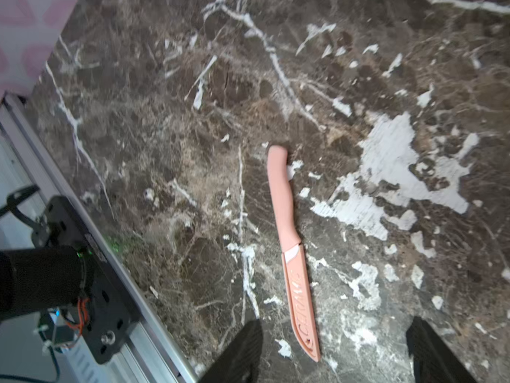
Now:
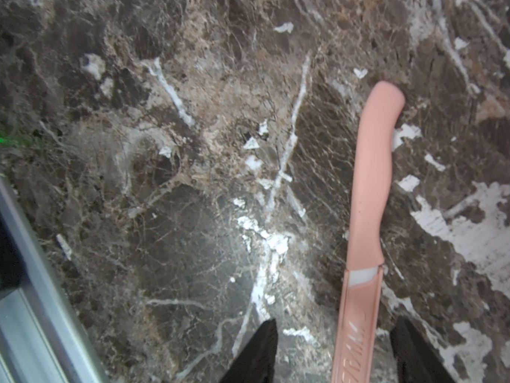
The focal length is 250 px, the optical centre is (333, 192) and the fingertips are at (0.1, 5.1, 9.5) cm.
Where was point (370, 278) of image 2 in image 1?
[296, 253]
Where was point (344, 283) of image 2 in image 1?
[283, 260]
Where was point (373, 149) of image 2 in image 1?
[275, 183]
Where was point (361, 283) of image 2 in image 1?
[292, 258]
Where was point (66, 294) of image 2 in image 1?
[159, 317]
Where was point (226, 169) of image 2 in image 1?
[216, 221]
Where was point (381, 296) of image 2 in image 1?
[307, 262]
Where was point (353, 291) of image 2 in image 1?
[289, 264]
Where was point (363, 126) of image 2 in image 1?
[268, 173]
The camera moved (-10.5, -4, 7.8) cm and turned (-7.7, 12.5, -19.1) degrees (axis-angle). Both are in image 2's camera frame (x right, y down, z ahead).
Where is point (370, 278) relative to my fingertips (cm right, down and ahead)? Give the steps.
Same point in image 1: (296, 253)
Lens distortion: small
Corrected for the turn = (296, 253) rotated by (7.7, -12.5, 19.1) degrees = (226, 196)
Shift in x = 226 − 370 = -144 px
Pixels from centre = 226 − 333 = -107 px
Depth = (focal length × move right − pixels from centre × move ahead) ÷ shift = (250 × (-10.5) − (-107) × 7.8) ÷ (-144) = (-2625 − (-834.6)) ÷ (-144) = -1790.4 ÷ (-144) = 12.4 cm
Right of the camera ≈ 1.8 cm
Down from the camera ≈ 4.0 cm
Offset = (right, down, depth) − fingertips = (1.8, 4.0, 12.4) − (0.1, 5.1, 9.5) = (1.7, -1.1, 2.9) cm
Between the fingers? no
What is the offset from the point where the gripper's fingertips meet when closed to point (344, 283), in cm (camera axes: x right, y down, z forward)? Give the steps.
Same point in image 1: (283, 260)
Lens distortion: small
Corrected for the turn = (283, 260) rotated by (7.7, -12.5, 19.1) degrees = (210, 199)
Shift in x = 210 − 344 = -134 px
Pixels from centre = 210 − 333 = -123 px
Depth = (focal length × move right − pixels from centre × move ahead) ÷ shift = (250 × (-10.5) − (-123) × 7.8) ÷ (-134) = (-2625 − (-959.4)) ÷ (-134) = -1665.6 ÷ (-134) = 12.4 cm
Right of the camera ≈ 0.6 cm
Down from the camera ≈ 4.2 cm
Offset = (right, down, depth) − fingertips = (0.6, 4.2, 12.4) − (0.1, 5.1, 9.5) = (0.5, -0.9, 2.9) cm
Between the fingers? no
